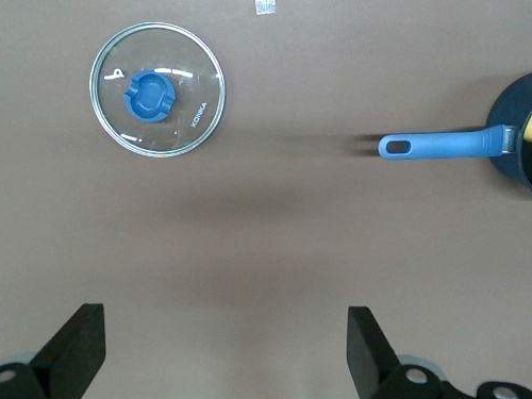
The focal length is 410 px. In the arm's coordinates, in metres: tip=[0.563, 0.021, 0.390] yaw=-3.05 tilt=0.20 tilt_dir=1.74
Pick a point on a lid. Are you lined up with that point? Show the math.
Lid: at (156, 103)
Going straight down, the gripper lands at: (241, 120)
Error right in the picture ≈ -0.098 m
Error up in the picture ≈ 0.032 m
Picture right, in the arm's axes = (cos(yaw), sin(yaw)) = (cos(-3.05), sin(-3.05)) = (-0.996, -0.091)
Picture up, in the arm's axes = (-sin(yaw), cos(yaw)) = (0.091, -0.996)
Move = error right * picture right + error up * picture up = -0.098 * (-0.996, -0.091) + 0.032 * (0.091, -0.996) = (0.101, -0.023) m
Goal = tip + move = (0.563, 0.021) + (0.101, -0.023) = (0.664, -0.002) m
Distance to move = sqrt(0.101^2 + (-0.023)^2) = 0.104 m
Lined up (within 0.02 m)? 0.104 >= 0.02, so no
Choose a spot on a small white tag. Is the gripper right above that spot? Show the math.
Small white tag: at (266, 1)
Going straight down, the gripper lands at: (241, 120)
Error right in the picture ≈ 0.035 m
Error up in the picture ≈ 0.147 m
Picture right, in the arm's axes = (cos(yaw), sin(yaw)) = (cos(-3.05), sin(-3.05)) = (-0.996, -0.091)
Picture up, in the arm's axes = (-sin(yaw), cos(yaw)) = (0.091, -0.996)
Move = error right * picture right + error up * picture up = 0.035 * (-0.996, -0.091) + 0.147 * (0.091, -0.996) = (-0.021, -0.150) m
Goal = tip + move = (0.563, 0.021) + (-0.021, -0.150) = (0.542, -0.129) m
Distance to move = sqrt((-0.021)^2 + (-0.150)^2) = 0.151 m
Lined up (within 0.02 m)? 0.151 >= 0.02, so no
